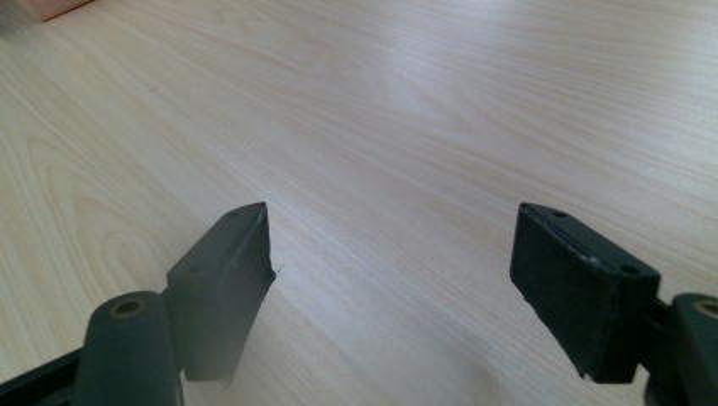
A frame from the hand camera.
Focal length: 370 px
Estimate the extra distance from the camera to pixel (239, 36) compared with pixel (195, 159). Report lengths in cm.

8.3

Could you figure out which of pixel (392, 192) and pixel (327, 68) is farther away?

pixel (327, 68)

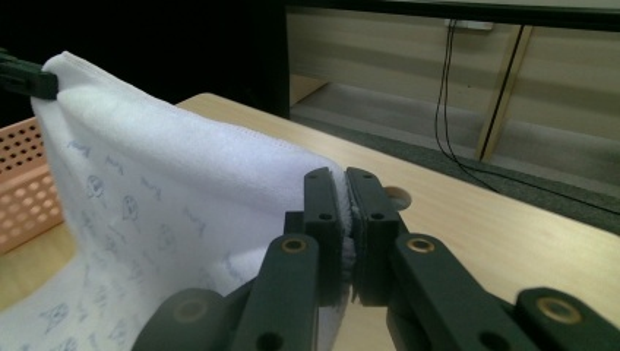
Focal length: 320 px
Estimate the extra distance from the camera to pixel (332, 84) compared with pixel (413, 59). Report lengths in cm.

90.1

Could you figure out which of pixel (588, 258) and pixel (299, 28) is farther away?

pixel (299, 28)

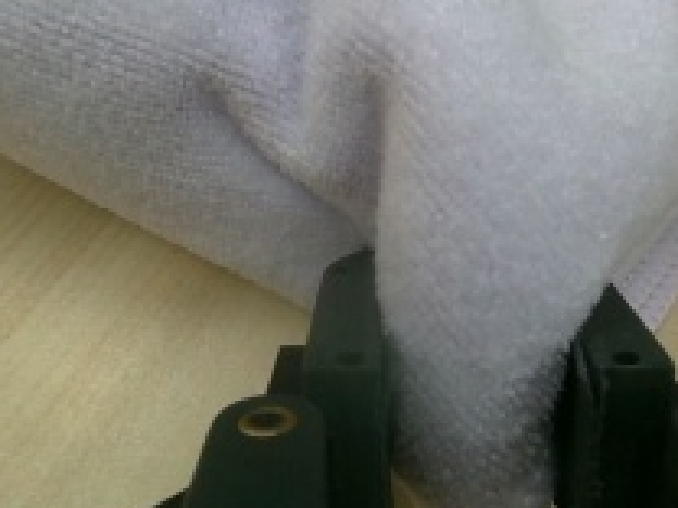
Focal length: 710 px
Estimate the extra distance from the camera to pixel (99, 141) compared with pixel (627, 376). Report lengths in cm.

2.3

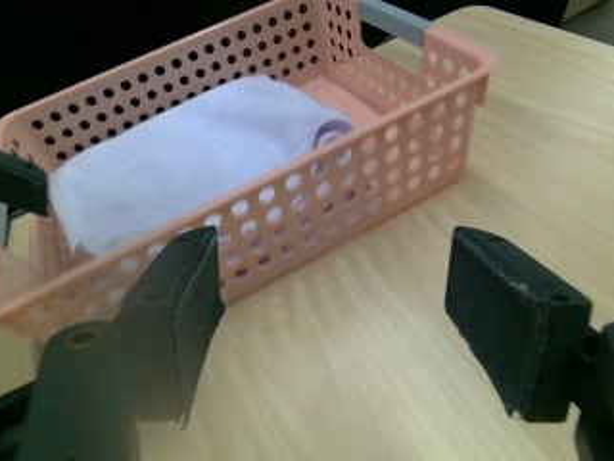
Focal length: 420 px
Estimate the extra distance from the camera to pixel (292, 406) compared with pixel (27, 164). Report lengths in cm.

3.4

